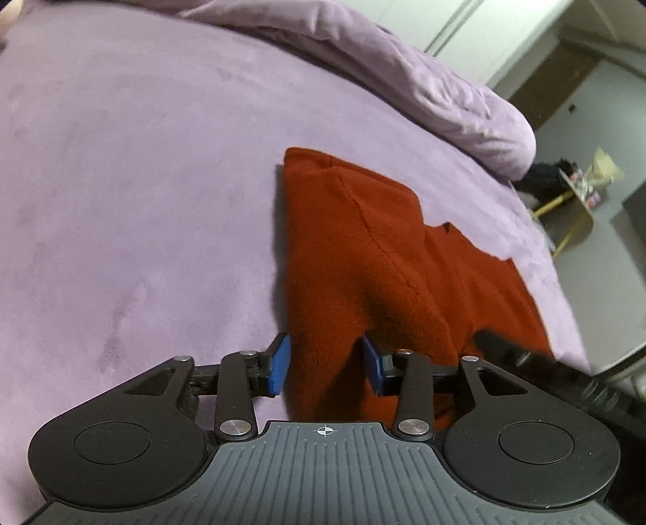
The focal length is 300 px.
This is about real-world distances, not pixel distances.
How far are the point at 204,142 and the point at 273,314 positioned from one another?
180 millimetres

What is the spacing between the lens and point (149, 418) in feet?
0.188

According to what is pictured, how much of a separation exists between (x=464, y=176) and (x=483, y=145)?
23.0 centimetres

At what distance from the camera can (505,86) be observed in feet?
8.871

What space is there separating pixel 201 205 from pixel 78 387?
0.154 meters

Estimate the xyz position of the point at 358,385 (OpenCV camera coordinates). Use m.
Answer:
(0.017, 0.060, 0.145)

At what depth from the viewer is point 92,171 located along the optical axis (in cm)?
17.4

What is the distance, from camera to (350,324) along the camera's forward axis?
154 millimetres

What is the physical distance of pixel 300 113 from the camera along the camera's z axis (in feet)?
1.253

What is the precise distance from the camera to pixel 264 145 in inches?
11.61

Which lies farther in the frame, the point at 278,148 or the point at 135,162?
the point at 278,148

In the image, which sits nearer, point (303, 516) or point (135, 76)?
point (303, 516)

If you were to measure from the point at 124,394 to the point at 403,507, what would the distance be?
72 millimetres

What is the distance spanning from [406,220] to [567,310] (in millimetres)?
568

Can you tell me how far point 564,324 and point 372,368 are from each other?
567mm

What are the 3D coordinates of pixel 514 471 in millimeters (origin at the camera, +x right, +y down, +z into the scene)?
(38, 41, 41)

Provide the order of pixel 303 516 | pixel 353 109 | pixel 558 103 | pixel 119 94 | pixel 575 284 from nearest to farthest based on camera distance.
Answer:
1. pixel 303 516
2. pixel 119 94
3. pixel 353 109
4. pixel 575 284
5. pixel 558 103

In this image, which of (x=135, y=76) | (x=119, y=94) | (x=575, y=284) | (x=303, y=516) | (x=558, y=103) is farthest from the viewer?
(x=558, y=103)

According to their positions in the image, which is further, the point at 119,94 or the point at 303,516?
the point at 119,94

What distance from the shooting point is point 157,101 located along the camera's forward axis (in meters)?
0.255

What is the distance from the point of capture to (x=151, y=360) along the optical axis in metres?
0.135

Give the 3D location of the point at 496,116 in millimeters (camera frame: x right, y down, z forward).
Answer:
(510, -449, 714)

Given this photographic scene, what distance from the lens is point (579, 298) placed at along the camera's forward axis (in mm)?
1491
